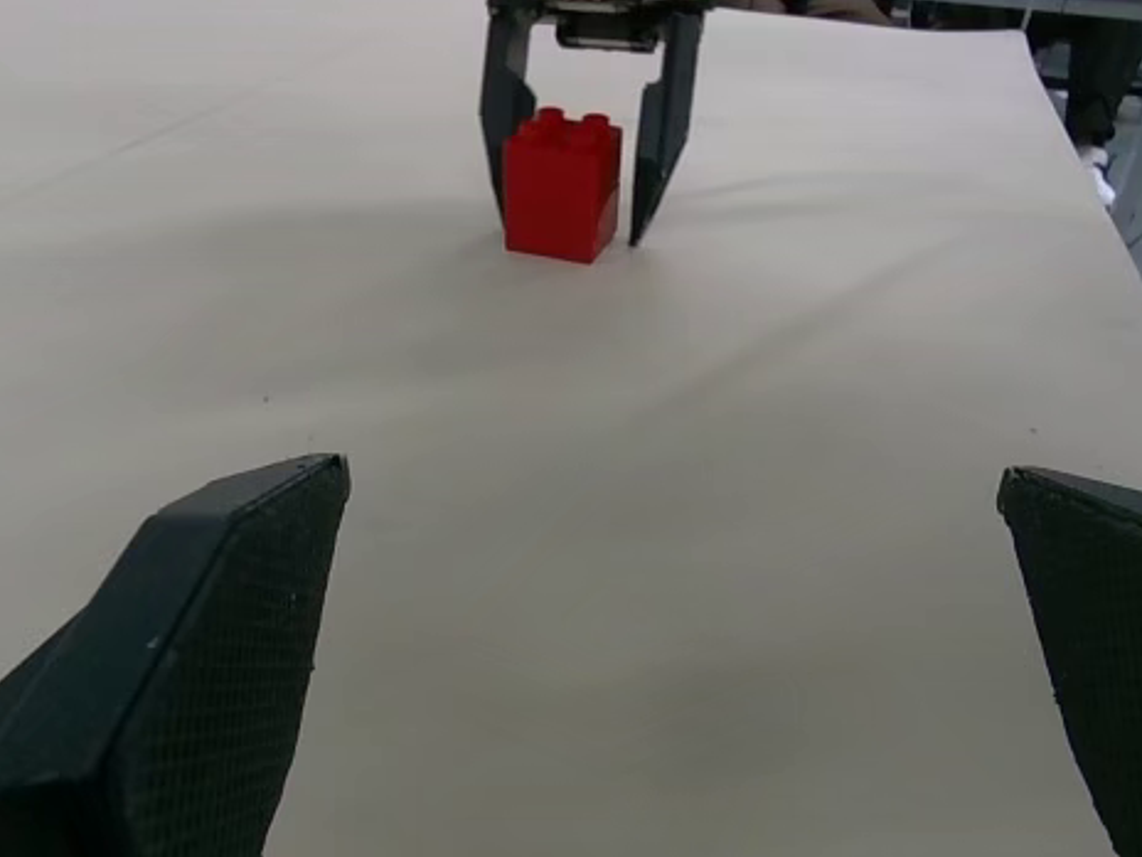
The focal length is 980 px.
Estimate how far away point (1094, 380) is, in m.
0.29
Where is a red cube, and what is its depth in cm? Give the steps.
Pixel: (564, 166)
Endpoints: (557, 256), (564, 118)
Apparent span = √((564 − 557)² + (256 − 118)²) = 138 px
Physical span ≈ 4.5 cm
Distance from the camera = focal length × physical span ÷ apparent span = 980 × 4.5 ÷ 138 = 32.0 cm
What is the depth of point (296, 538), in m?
0.09
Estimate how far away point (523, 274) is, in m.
0.32
